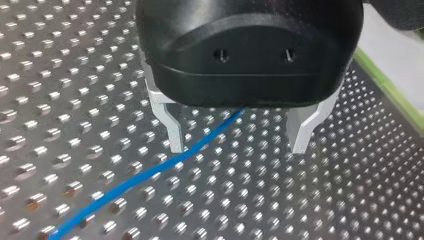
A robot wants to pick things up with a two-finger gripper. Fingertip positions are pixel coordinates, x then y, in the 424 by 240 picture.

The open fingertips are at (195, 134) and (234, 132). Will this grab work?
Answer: No

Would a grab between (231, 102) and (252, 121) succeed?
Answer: No

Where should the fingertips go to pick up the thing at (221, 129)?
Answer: [[200, 125], [223, 148]]

